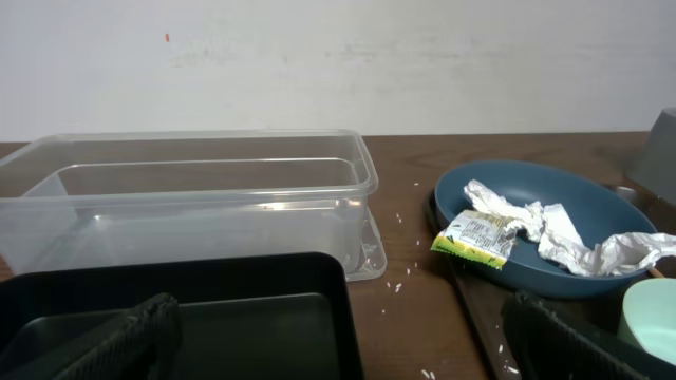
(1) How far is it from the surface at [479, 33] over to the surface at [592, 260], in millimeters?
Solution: about 396 mm
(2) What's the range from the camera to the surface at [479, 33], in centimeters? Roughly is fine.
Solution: about 55 cm
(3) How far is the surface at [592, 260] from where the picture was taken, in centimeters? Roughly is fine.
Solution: about 31 cm
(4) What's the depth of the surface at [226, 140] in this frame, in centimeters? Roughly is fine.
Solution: about 37 cm
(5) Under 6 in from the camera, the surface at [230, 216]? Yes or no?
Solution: no
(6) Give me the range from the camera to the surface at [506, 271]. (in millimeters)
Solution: about 286 mm
